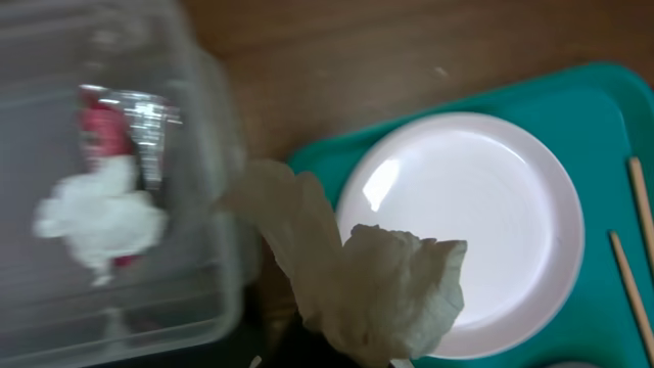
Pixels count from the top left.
* **hand-frame displacement to the teal tray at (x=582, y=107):** 20.5 cm to the right / 1.2 cm up / 19.4 cm forward
* **the plate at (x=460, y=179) L-R distance from jaws:** 10.5 cm to the right
